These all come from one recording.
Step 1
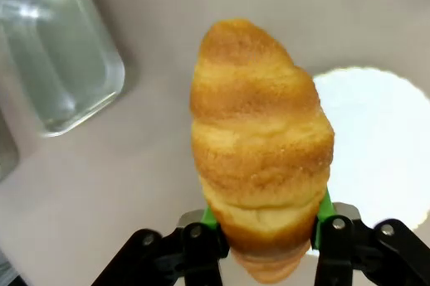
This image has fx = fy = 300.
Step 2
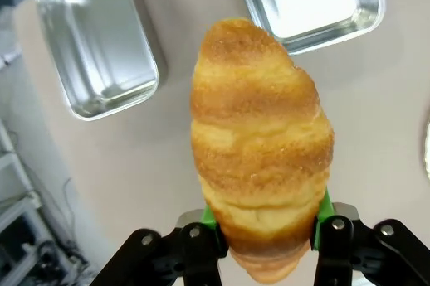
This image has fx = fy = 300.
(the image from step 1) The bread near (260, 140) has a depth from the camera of 0.102 m.
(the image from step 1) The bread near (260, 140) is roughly 0.053 m across.
